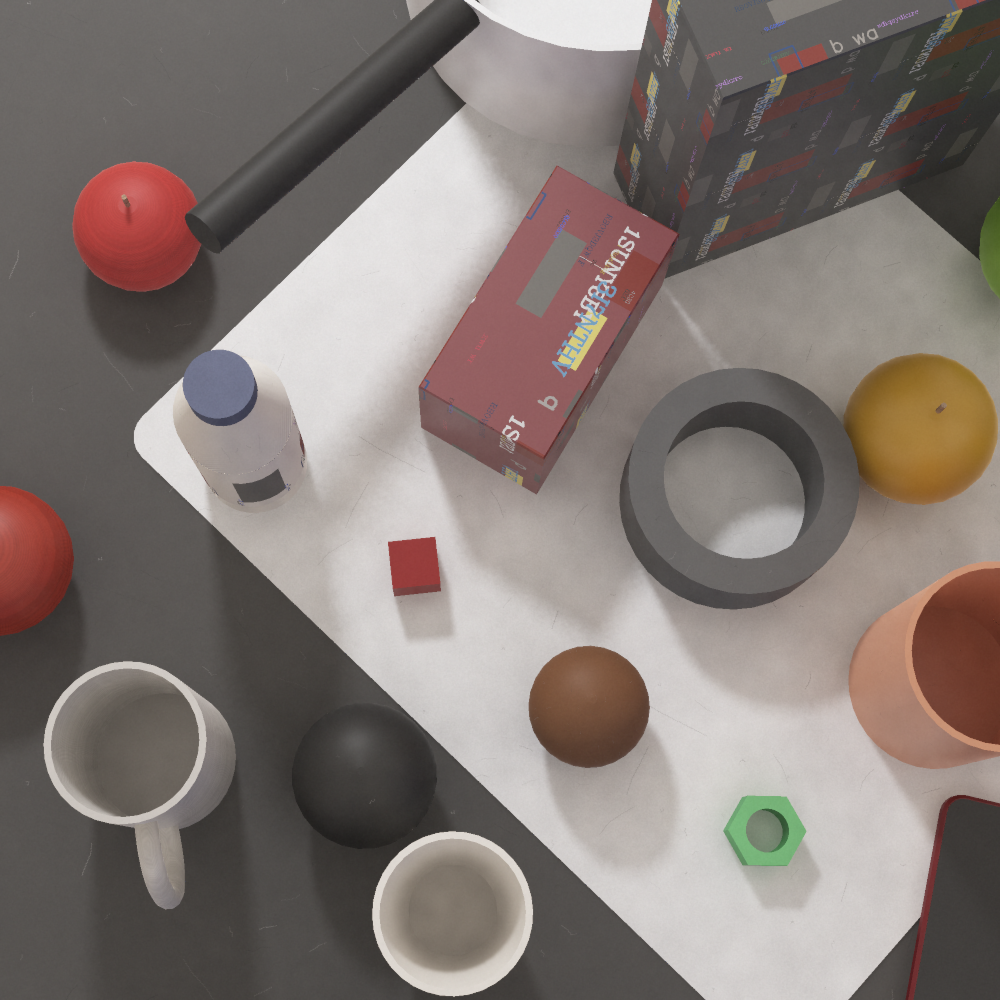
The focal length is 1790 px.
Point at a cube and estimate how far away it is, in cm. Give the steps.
Pixel: (414, 566)
Edges: (411, 539), (417, 593)
Size in pixels = √((417 − 411)² + (593 − 539)²) = 54 px
Physical size ≈ 2.6 cm
Distance from the camera = focal length × physical size / size in pixels = 1790 × 2.6 / 54 = 86.2 cm
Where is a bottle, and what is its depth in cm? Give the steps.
Pixel: (240, 431)
Edges: (190, 455), (290, 405)
Size in pixels = √((290 − 190)² + (455 − 405)²) = 112 px
Physical size ≈ 4.9 cm
Distance from the camera = focal length × physical size / size in pixels = 1790 × 4.9 / 112 = 78.3 cm
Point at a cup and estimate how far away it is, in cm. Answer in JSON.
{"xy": [452, 913], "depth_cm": 84.0}
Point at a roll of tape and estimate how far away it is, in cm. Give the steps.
Pixel: (773, 420)
Edges: (692, 601), (787, 378)
Size in pixels = √((787 − 692)² + (601 − 378)²) = 242 px
Physical size ≈ 11.7 cm
Distance from the camera = focal length × physical size / size in pixels = 1790 × 11.7 / 242 = 86.5 cm
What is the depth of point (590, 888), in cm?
84.7
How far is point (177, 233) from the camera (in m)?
0.861
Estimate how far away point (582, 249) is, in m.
0.835
